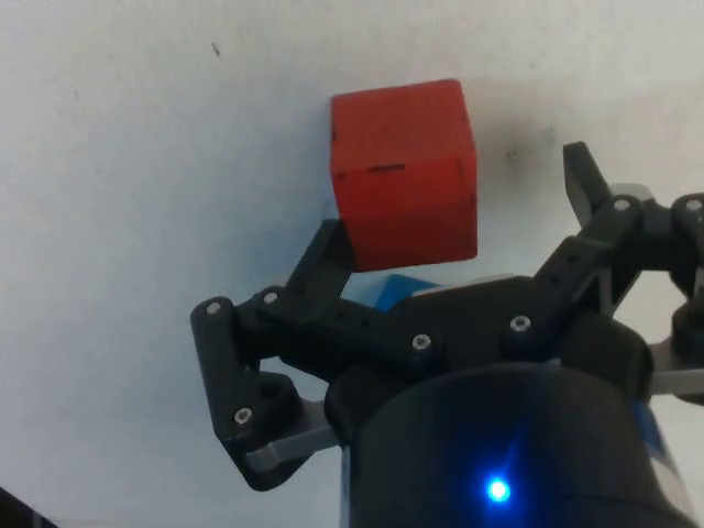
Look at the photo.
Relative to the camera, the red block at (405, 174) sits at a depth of 0.213 m.
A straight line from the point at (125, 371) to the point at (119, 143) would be 0.158 m long.
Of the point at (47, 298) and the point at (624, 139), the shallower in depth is the point at (624, 139).
